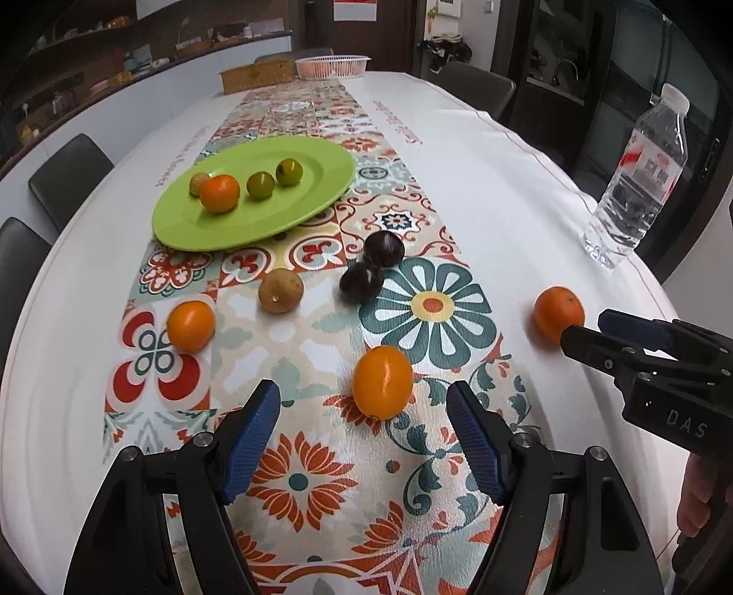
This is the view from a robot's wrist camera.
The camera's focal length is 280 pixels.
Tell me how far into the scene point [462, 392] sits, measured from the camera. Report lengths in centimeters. Roughly 10.3 centimeters
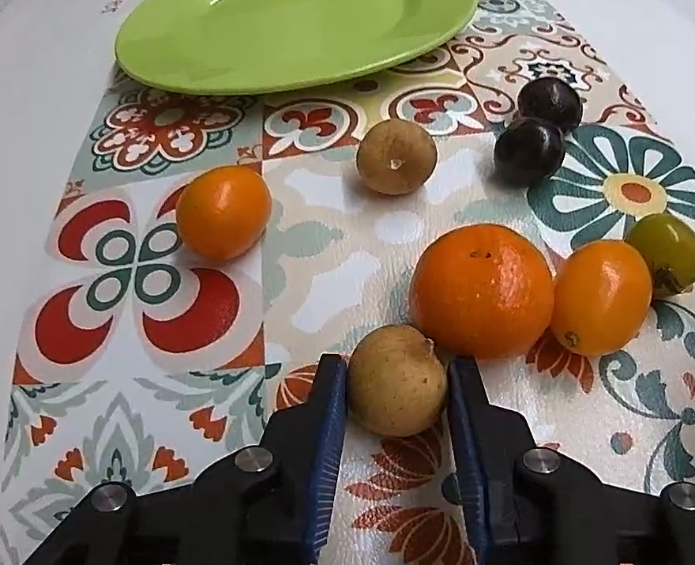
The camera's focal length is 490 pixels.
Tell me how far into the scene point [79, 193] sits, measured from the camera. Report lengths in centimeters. Roughly 19.8 centimeters
